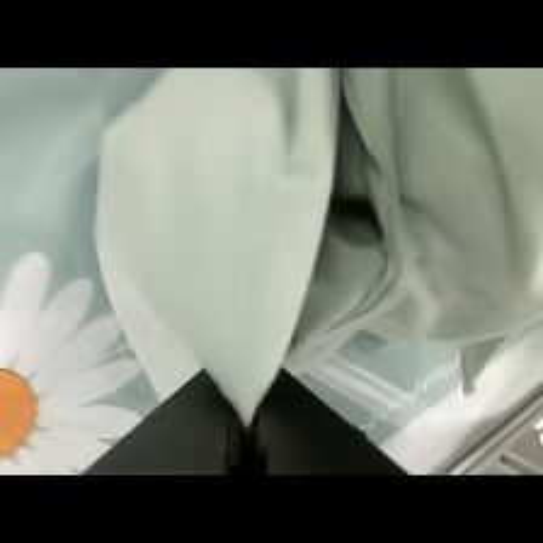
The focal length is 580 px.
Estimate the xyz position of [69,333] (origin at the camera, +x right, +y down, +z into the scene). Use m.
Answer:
(-0.070, 0.020, 0.220)

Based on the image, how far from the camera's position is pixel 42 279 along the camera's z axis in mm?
210

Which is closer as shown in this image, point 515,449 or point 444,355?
point 444,355

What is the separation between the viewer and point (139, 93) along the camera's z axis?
21.1 centimetres

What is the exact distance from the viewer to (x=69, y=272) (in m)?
0.215

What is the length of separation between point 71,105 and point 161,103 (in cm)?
3.2

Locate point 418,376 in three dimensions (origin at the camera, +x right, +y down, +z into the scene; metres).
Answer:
(0.097, 0.056, 0.342)

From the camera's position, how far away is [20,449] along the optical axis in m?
0.221

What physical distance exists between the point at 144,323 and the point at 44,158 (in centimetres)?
7.3

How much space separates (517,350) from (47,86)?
335 mm

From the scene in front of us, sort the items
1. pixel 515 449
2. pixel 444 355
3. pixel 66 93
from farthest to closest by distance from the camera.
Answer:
pixel 515 449 > pixel 444 355 > pixel 66 93

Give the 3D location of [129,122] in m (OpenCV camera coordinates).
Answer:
(-0.044, -0.057, 0.209)

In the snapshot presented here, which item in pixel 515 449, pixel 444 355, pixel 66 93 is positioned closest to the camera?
pixel 66 93

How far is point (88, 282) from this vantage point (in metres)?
0.220

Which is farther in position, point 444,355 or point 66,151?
point 444,355

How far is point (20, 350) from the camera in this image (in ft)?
0.695

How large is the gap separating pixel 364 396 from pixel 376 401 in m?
0.011

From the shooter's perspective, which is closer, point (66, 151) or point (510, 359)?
point (66, 151)

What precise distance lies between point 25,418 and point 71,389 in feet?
0.063

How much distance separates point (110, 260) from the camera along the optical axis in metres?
0.220

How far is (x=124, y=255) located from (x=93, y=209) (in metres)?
0.021

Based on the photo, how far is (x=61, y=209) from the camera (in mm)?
207

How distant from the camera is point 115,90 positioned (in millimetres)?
206
